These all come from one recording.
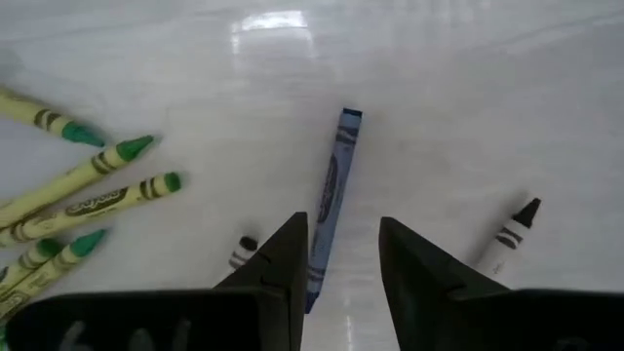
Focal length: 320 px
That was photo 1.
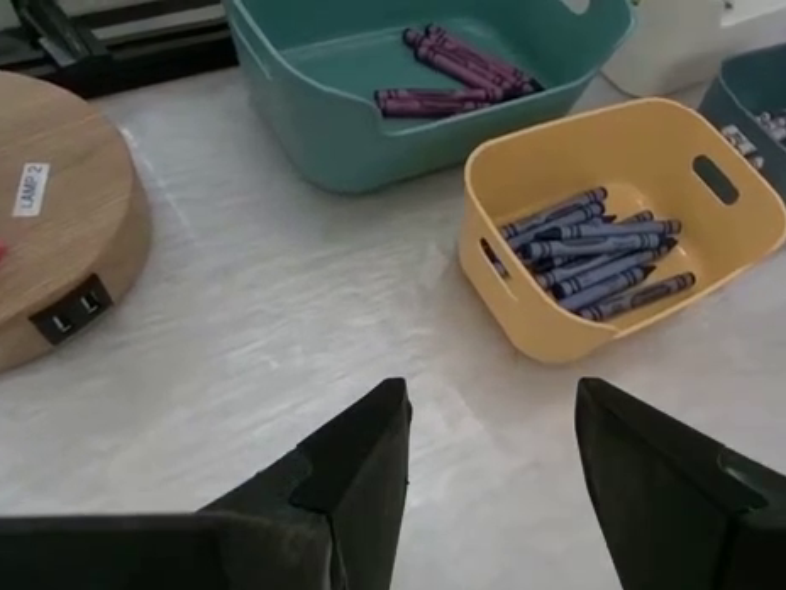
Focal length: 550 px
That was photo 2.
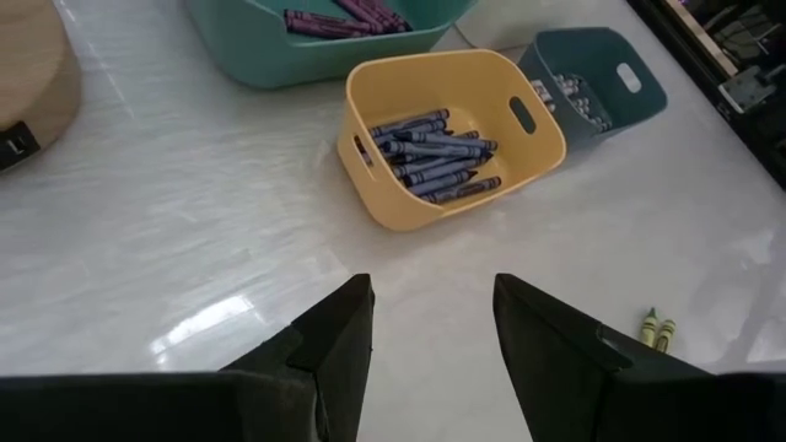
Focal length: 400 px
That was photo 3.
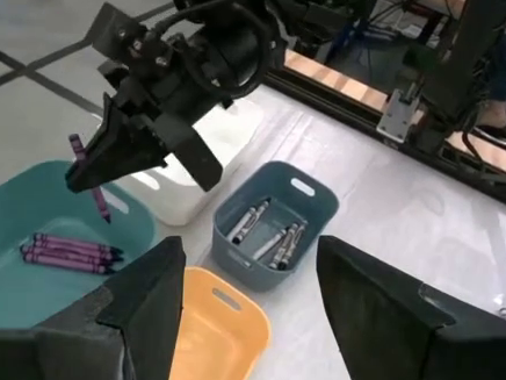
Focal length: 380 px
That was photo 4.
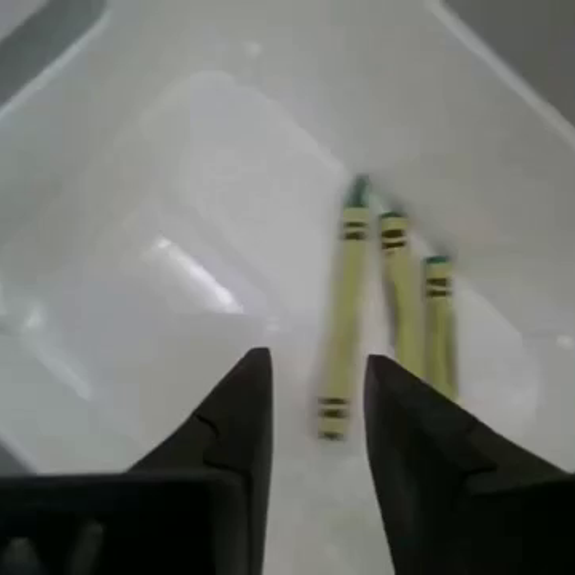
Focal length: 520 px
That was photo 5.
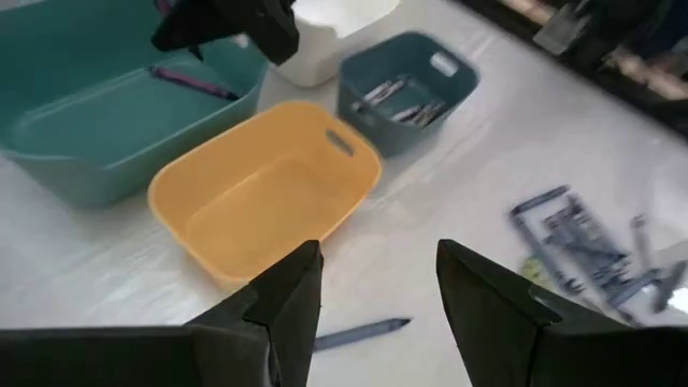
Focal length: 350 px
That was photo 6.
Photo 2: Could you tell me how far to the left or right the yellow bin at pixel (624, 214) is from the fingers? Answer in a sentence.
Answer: Centering the tool tip on the yellow bin at pixel (624, 214) calls for a sideways translation of 99 millimetres right.
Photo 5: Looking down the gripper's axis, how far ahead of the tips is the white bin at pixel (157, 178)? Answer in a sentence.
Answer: The gripper's remaining advance to be level with the white bin at pixel (157, 178) is 91 millimetres.
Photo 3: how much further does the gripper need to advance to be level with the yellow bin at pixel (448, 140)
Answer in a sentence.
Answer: The yellow bin at pixel (448, 140) lies ahead of the gripper tips, along the gripper axis, by 217 millimetres.
